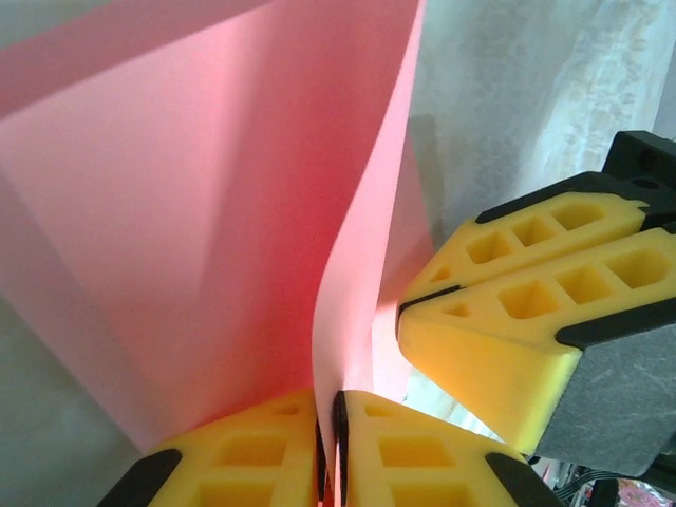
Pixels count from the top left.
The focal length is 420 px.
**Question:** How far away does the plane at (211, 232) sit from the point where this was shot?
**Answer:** about 6.9 cm

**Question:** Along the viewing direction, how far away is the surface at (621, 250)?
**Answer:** about 9.2 cm

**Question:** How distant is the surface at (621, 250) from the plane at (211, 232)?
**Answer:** about 8.8 cm

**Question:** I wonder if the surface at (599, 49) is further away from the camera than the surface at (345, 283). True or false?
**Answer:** true

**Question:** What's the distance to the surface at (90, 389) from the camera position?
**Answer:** about 6.3 cm

